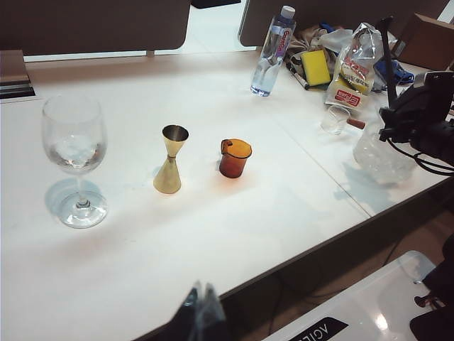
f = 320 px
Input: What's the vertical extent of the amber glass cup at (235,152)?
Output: roughly 6.2 cm
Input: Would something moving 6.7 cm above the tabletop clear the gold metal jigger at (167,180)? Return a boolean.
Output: false
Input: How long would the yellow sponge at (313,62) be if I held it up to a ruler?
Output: roughly 10.2 cm
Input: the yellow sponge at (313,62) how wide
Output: roughly 7.2 cm
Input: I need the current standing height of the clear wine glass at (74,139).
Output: roughly 19.6 cm
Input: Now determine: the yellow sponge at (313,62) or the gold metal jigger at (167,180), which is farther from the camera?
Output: the yellow sponge
